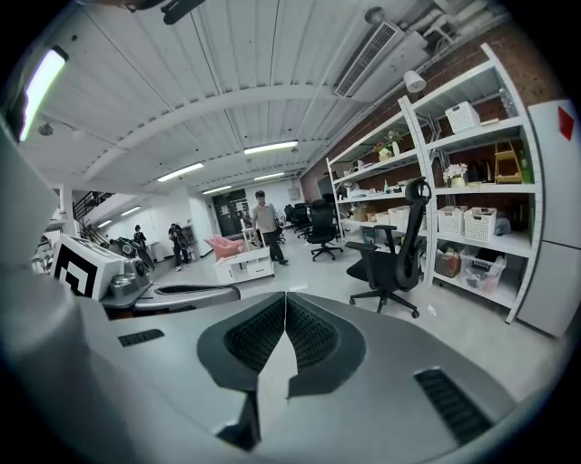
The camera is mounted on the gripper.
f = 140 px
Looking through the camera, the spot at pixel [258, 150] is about 283 centimeters away.
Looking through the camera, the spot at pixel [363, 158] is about 248 centimeters away.
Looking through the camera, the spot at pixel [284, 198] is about 586 centimeters away.
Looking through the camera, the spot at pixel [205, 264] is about 382 centimeters away.
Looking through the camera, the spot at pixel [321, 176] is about 475 centimeters away.
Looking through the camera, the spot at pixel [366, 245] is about 92 centimeters away.
